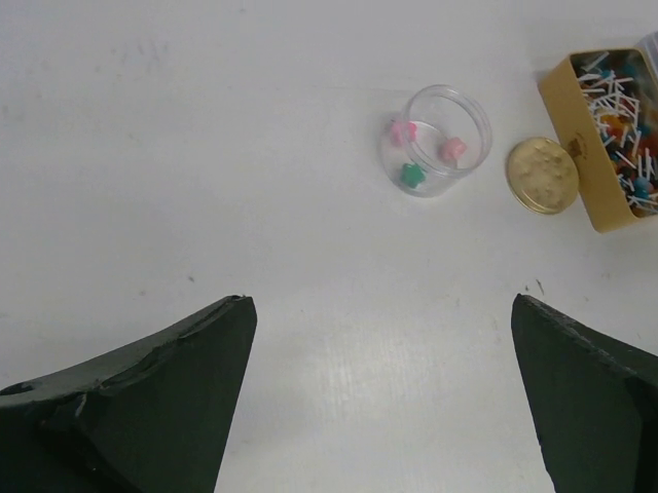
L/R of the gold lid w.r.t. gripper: right
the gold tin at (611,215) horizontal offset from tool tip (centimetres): right: 23.2
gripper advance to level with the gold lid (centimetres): 28.3
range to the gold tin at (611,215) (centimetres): 45.7
